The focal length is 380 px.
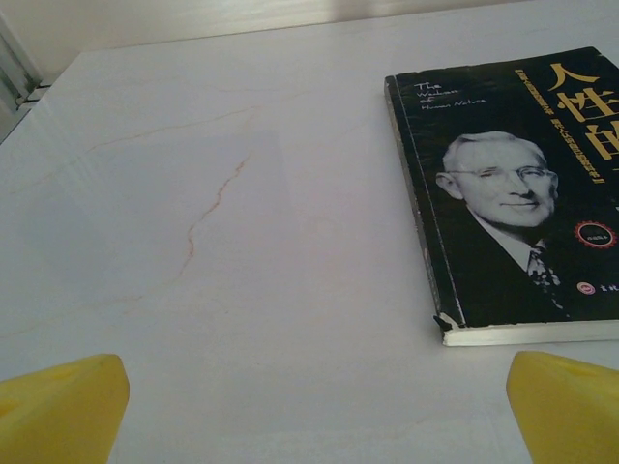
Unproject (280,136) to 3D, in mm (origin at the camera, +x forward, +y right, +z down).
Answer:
(267, -21, -66)

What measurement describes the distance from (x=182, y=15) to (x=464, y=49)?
0.280 metres

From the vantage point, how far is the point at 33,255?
0.218 m

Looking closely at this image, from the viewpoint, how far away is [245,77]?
1.076 feet

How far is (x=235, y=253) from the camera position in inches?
8.00

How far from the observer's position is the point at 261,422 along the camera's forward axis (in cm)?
14.7

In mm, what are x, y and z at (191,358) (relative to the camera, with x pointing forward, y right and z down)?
(167, -53, 56)

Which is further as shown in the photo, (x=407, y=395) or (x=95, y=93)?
(x=95, y=93)

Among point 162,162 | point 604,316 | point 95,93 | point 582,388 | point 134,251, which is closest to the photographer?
point 582,388

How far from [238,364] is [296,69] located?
259mm

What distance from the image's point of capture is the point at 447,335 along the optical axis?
0.489 feet

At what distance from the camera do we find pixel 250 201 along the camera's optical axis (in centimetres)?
22.8

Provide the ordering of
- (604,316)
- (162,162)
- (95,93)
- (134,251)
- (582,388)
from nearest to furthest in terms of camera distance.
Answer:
(582,388)
(604,316)
(134,251)
(162,162)
(95,93)

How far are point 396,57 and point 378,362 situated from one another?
10.53 inches

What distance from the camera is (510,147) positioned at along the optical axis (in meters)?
0.212

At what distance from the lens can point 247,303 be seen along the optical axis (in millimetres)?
182

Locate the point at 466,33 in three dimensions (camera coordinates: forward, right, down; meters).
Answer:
(0.343, 0.143, -0.180)

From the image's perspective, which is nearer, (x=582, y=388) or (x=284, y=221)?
(x=582, y=388)

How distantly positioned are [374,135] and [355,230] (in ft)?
0.279

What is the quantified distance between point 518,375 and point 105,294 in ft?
0.614

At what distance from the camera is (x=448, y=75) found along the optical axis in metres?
0.270

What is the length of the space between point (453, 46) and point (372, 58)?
0.232 feet
